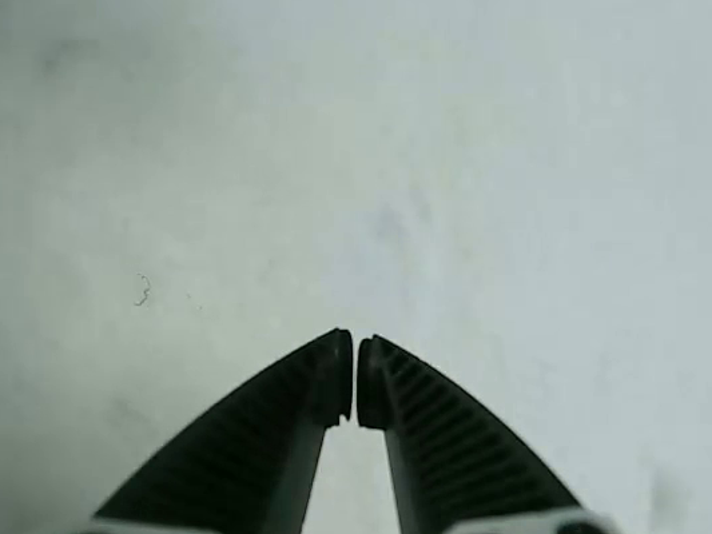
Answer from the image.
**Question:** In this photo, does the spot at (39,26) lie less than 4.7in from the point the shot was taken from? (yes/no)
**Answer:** No

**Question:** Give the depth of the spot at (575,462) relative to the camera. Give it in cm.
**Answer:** 27.5cm

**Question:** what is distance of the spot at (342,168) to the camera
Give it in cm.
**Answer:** 24.1cm

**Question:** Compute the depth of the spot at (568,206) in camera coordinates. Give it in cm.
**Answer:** 24.3cm

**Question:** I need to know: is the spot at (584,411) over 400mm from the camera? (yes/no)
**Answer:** No

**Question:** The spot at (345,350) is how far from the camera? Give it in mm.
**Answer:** 132mm

